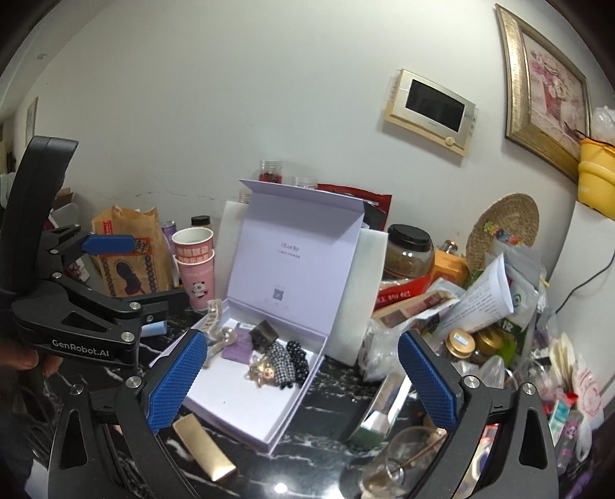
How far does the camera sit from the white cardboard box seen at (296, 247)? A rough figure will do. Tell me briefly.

43cm, roughly.

